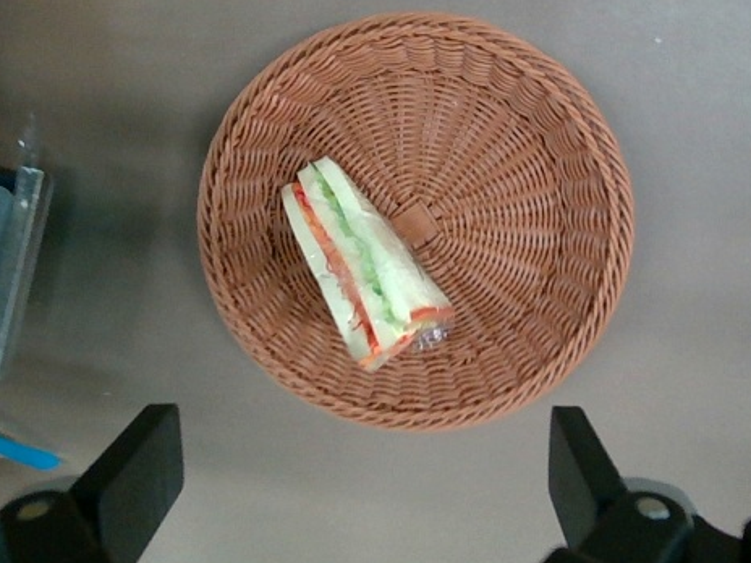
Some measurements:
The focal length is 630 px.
- Not the length, the width: how wide is the basket @ <543, 141>? Report lengths in centimeters.
= 29
